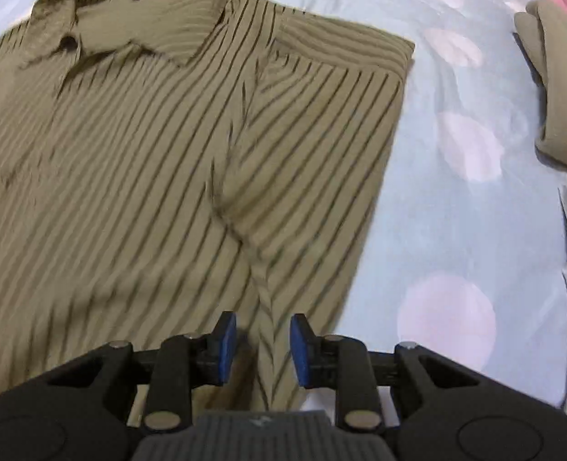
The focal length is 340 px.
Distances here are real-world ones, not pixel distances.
Operator: Can you estimate how far pixel column 477, row 363 is from pixel column 502, row 28? Use a full sentence.
Robot: Measured in 3D, the distance from pixel column 502, row 28 to pixel column 477, row 363 is 45.4 cm.
Operator: Depth difference? pixel column 502, row 28 vs. pixel column 169, row 130. Use a full sentence.
Robot: The depth of pixel column 502, row 28 exceeds that of pixel column 169, row 130 by 11.3 cm.
Operator: Report the depth value at pixel column 85, row 85. Use a full sentence.
Robot: From the viewpoint of this photo, pixel column 85, row 85 is 27.4 cm away.
Operator: What is the Euclidean distance between pixel column 61, row 378 and pixel column 366, row 157? Use a full sentence.
Robot: As the crow flies, pixel column 61, row 378 to pixel column 366, row 157 is 21.7 cm.
Operator: Tell me how far into the scene pixel column 61, row 378 sits, measured from the camera. Use a full sentence.
Robot: The camera is separated from pixel column 61, row 378 by 6.5 cm.
